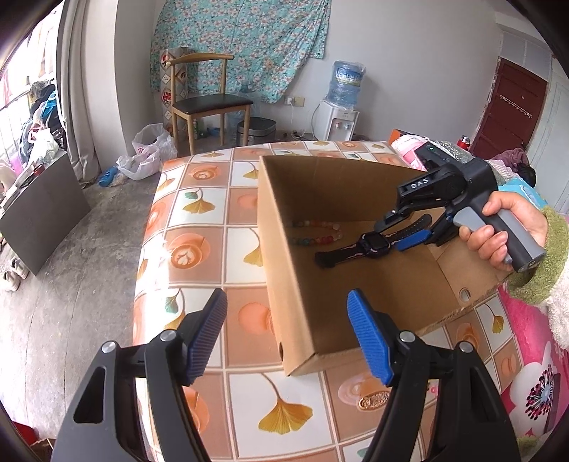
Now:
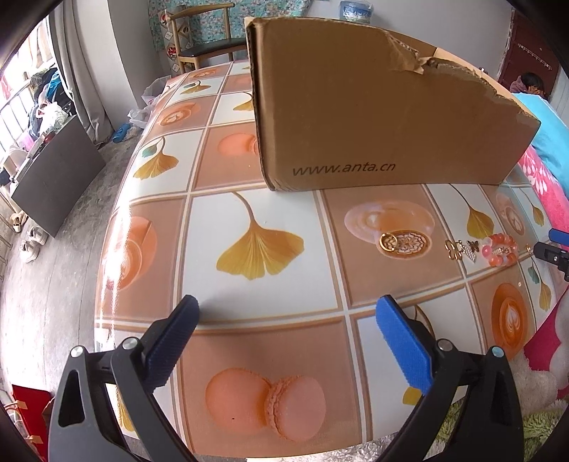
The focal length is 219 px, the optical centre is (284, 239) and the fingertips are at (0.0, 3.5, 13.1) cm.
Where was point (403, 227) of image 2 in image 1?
[375, 390]
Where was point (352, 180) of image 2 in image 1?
[344, 359]
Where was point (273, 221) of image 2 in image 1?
[292, 397]
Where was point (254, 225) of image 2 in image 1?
[280, 400]
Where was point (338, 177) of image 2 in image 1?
[336, 358]
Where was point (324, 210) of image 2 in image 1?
[325, 387]
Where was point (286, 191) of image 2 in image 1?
[300, 375]
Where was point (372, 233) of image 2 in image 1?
[355, 398]
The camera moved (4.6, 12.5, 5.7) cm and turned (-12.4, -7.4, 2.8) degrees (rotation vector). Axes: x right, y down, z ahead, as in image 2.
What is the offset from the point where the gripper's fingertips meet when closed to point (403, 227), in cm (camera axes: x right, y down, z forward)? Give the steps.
Same point in image 1: (375, 390)
Lens distortion: too large to triangulate
Depth by eye ≈ 14.0 cm
Right of the camera ≈ 8.5 cm
Down from the camera ≈ -0.8 cm
From the fingertips = (right, down, depth) − fingertips = (8.5, -0.8, 14.0) − (0.0, 3.5, 13.1) = (8.5, -4.3, 0.9) cm
Between the fingers? no
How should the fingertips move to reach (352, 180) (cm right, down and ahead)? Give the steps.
Same point in image 1: (344, 359)
Lens distortion: too large to triangulate
Depth by eye ≈ 15.0 cm
Right of the camera ≈ 4.9 cm
Down from the camera ≈ -4.3 cm
From the fingertips = (right, down, depth) − fingertips = (4.9, -4.3, 15.0) − (0.0, 3.5, 13.1) = (4.9, -7.8, 1.9) cm
Between the fingers? no
